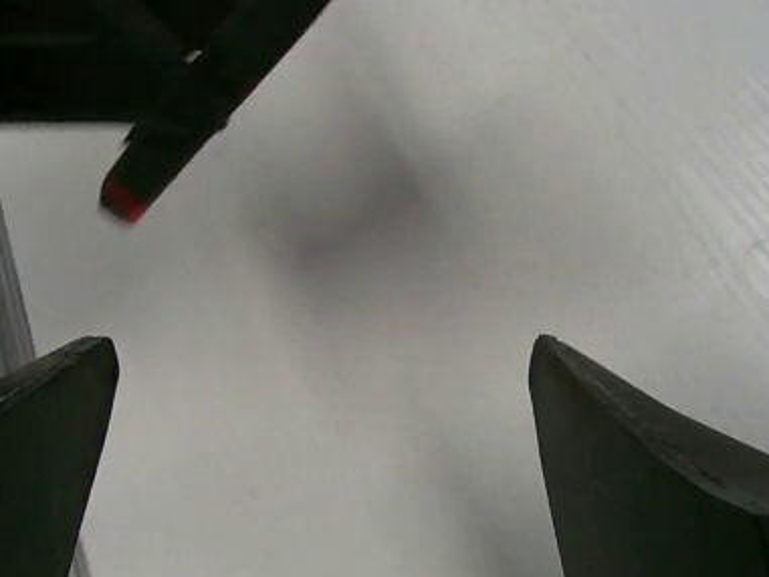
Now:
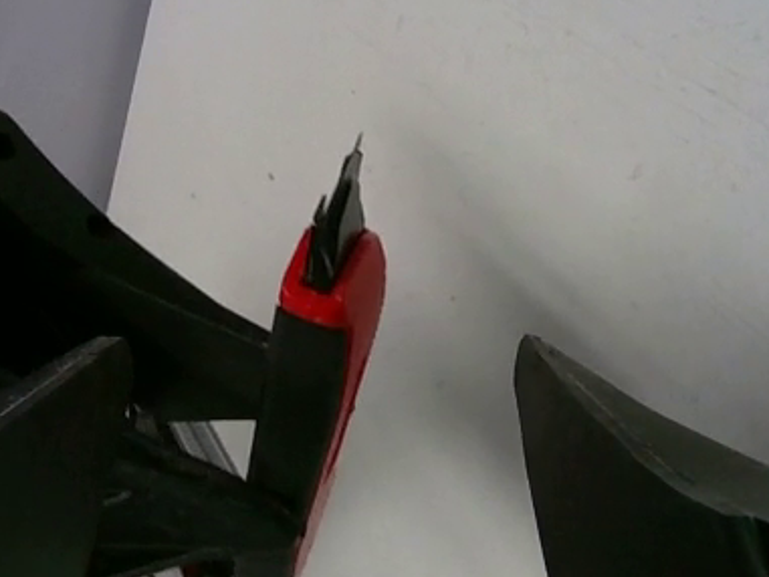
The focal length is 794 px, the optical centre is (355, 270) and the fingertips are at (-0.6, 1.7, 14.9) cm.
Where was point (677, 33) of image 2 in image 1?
[580, 3]
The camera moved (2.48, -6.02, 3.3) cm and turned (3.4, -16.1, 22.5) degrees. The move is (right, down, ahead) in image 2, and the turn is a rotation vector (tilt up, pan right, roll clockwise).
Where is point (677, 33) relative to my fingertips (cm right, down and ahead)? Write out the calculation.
Same point in image 1: (580, 3)
Lens distortion: small
Corrected for the turn = (580, 3) rotated by (-3.4, 16.1, -22.5) degrees = (706, -88)
Shift in y = -88 - 33 = -121 px
Pixels from centre = -88 - 270 = -358 px
Depth = (focal length * move down - pixels from centre * move ahead) / shift = (794 * (-6.02) - (-358) * 3.3) / (-121) = (-4779.88 - (-1181.4)) / (-121) = -3598.48 / (-121) = 29.7 cm
Right of the camera: about 12.2 cm
Down from the camera: about -9.0 cm
From the fingertips = (right, down, depth) - fingertips = (12.2, -9.0, 29.7) - (-0.6, 1.7, 14.9) = (12.8, -10.7, 14.8) cm
Would closing now pinch that exact spot? no
